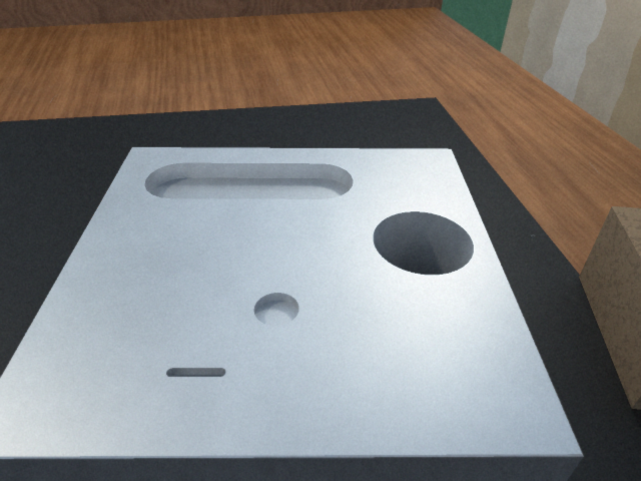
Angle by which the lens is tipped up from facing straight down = 51 degrees
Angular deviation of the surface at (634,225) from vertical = 90 degrees
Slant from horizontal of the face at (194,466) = 90 degrees
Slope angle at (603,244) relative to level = 90 degrees
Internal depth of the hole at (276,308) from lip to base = 5 millimeters
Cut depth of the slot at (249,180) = 11 millimeters
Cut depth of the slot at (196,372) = 4 millimeters
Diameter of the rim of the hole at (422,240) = 51 millimeters
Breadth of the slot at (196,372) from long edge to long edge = 4 millimeters
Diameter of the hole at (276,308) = 19 millimeters
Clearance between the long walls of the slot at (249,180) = 39 millimeters
